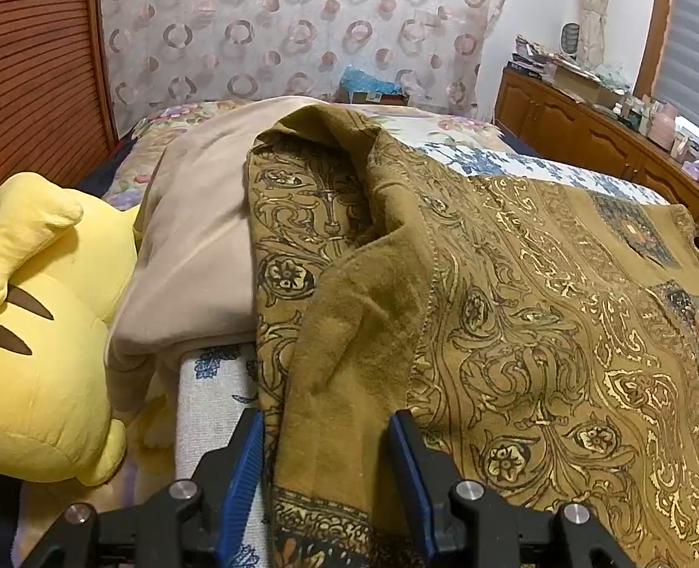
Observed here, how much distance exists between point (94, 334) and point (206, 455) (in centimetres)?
35.4

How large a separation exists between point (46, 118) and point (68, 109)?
0.117 m

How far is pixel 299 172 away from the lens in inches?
7.41

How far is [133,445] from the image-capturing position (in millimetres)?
331

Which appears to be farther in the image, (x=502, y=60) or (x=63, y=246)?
(x=502, y=60)

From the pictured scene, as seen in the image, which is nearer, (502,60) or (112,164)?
(112,164)

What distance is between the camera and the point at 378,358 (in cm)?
11.9

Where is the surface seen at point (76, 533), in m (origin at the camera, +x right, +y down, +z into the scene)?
(-0.056, 0.049, 0.046)

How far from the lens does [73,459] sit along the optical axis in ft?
0.802

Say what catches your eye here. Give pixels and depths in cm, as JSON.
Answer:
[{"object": "beige cloth", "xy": [195, 250], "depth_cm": 15.4}, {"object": "yellow plush toy", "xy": [27, 346], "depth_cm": 24.0}, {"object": "olive-gold patterned garment", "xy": [541, 312], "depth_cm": 16.9}]

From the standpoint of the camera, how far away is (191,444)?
4.41 inches

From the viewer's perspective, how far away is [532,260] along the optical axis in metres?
0.210

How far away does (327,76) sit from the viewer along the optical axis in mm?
1835

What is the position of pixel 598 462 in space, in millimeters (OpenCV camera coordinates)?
(102, 67, 110)

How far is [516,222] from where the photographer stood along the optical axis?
243mm

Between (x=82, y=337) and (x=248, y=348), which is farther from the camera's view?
(x=82, y=337)

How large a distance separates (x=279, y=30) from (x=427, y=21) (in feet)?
2.676

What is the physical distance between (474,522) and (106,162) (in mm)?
1078
